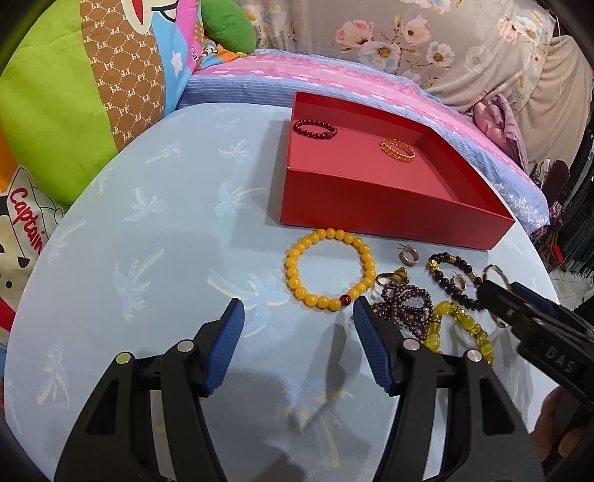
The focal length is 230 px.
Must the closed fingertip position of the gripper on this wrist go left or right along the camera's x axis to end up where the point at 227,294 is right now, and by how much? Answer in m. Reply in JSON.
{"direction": "left", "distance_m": 0.041}

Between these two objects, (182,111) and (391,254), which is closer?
(391,254)

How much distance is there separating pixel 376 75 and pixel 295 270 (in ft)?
3.62

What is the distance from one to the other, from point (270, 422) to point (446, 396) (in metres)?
0.11

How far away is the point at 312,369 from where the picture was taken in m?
0.11

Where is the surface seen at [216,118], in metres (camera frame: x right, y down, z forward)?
(-0.123, -0.189, 0.299)

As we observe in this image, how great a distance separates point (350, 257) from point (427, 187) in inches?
6.92

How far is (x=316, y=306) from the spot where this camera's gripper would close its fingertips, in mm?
13

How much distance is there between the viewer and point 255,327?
0.12 meters

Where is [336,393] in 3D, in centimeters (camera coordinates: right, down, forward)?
(2.1, 8.1, 10.0)

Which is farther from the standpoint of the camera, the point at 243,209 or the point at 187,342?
the point at 243,209

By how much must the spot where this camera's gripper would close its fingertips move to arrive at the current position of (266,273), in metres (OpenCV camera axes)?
(-0.019, -0.014, 0.012)

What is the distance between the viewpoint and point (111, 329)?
9.6 cm

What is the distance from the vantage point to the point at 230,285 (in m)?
0.13

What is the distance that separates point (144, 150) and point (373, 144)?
314mm

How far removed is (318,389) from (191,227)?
0.14 metres

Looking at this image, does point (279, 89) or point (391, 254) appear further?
point (279, 89)

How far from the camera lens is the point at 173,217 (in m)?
0.16

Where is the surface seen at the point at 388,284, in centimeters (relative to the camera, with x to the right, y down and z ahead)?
(5.6, 2.6, 12.9)

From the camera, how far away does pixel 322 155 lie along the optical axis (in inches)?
9.88

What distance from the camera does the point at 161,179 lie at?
0.19 meters

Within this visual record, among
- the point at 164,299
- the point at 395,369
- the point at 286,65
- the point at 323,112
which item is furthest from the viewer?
the point at 286,65

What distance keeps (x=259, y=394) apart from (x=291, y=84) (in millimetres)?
484

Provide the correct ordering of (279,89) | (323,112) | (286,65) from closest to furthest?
(323,112), (279,89), (286,65)

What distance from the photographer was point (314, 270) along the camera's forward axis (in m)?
0.15

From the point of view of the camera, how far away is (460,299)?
0.481 feet

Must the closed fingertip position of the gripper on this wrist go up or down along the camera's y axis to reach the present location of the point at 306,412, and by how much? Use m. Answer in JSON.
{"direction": "down", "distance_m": 0.052}
